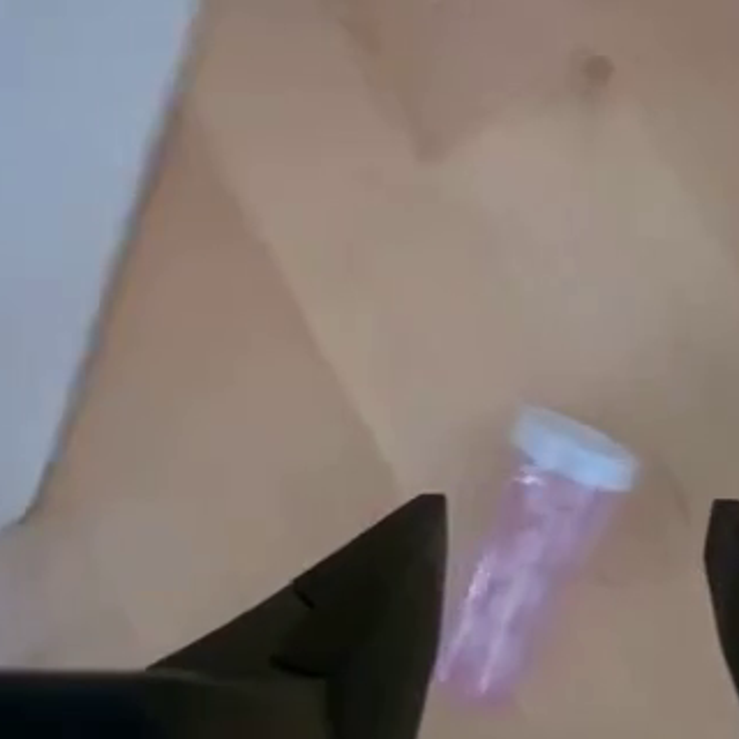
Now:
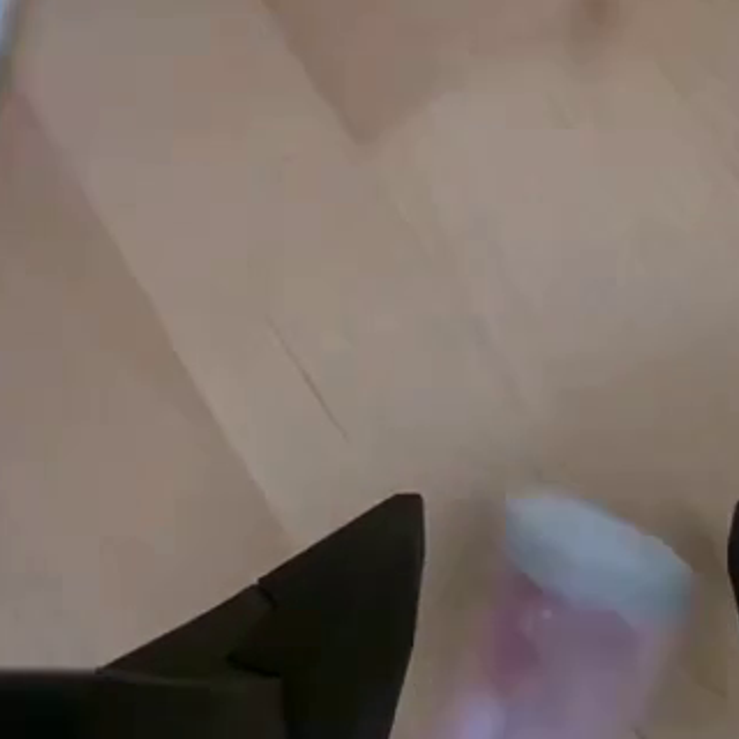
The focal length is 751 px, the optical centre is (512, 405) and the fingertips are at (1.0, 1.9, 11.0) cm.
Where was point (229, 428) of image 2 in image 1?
[342, 373]
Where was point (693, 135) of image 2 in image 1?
[661, 166]
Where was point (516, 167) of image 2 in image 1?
[538, 186]
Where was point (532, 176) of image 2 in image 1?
[548, 193]
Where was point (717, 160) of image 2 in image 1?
[676, 185]
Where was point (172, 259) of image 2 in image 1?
[301, 248]
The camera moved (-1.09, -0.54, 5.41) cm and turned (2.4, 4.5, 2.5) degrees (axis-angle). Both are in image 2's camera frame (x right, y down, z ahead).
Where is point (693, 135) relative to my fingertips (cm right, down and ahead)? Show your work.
Match in image 1: (661, 166)
Lens distortion: small
With the camera's turn undone = (661, 166) rotated by (-2.4, -4.5, -2.5) degrees = (589, 198)
Disparity in x = 589 - 693 = -104 px
Pixels from centre = 589 - 512 = 77 px
Depth = (focal length * move right - pixels from centre * move ahead) / disparity = (751 * (-1.09) - 77 * 5.41) / (-104) = (-818.59 - 416.57) / (-104) = -1235.16 / (-104) = 11.9 cm
Right of the camera = (x - centre x) * depth / focal length = (693 - 512) * 11.9 / 751 = 2.9 cm
Down from the camera = (y - centre y) * depth / focal length = (135 - 405) * 11.9 / 751 = -4.3 cm
Offset = (right, down, depth) - fingertips = (2.9, -4.3, 11.9) - (1.0, 1.9, 11.0) = (1.9, -6.2, 0.9) cm
If I closed now, would that point be between the fingertips? no
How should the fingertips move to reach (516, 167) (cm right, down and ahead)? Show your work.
Match in image 1: (538, 186)
Lens distortion: small
With the camera's turn undone = (538, 186) rotated by (-2.4, -4.5, -2.5) degrees = (470, 220)
Disparity in y = 220 - 167 = 53 px
Pixels from centre = 220 - 405 = -185 px
Depth = (focal length * move down - pixels from centre * move ahead) / disparity = (751 * (-0.54) - (-185) * 5.41) / 53 = (-405.54 - (-1000.85)) / 53 = 595.31 / 53 = 11.2 cm
Right of the camera = (x - centre x) * depth / focal length = (516 - 512) * 11.2 / 751 = 0.1 cm
Down from the camera = (y - centre y) * depth / focal length = (167 - 405) * 11.2 / 751 = -3.5 cm
Offset = (right, down, depth) - fingertips = (0.1, -3.5, 11.2) - (1.0, 1.9, 11.0) = (-0.9, -5.4, 0.2) cm
If I closed now, would that point be between the fingertips? no
